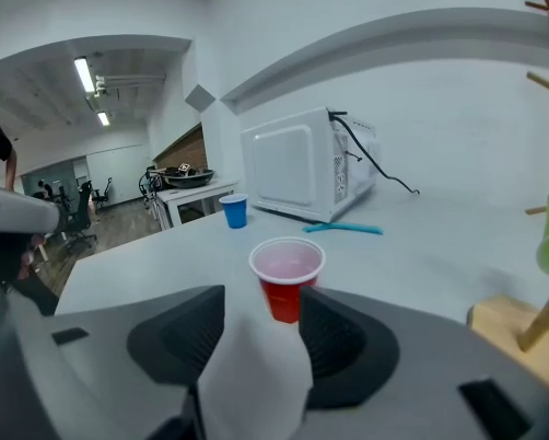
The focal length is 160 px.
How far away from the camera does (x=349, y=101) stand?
2.271 feet

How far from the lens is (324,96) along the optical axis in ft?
2.511

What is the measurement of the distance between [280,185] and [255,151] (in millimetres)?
125

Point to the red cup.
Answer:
(285, 273)

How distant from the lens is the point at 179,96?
1.849m

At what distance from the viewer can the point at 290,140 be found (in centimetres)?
34.3

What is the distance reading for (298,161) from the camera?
351mm

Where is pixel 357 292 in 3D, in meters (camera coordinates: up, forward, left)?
(-0.095, 0.200, -0.108)

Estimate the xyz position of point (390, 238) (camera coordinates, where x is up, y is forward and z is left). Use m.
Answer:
(-0.040, 0.306, -0.237)

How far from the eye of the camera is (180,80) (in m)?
1.698

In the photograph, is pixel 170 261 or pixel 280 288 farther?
pixel 170 261

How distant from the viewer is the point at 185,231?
16.44 inches

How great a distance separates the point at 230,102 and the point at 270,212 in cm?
132.6

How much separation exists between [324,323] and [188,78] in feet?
6.136

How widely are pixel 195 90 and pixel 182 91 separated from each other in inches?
46.32

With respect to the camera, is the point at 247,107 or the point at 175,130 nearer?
the point at 247,107

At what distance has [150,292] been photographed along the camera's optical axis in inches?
8.16

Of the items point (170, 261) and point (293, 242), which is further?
point (170, 261)
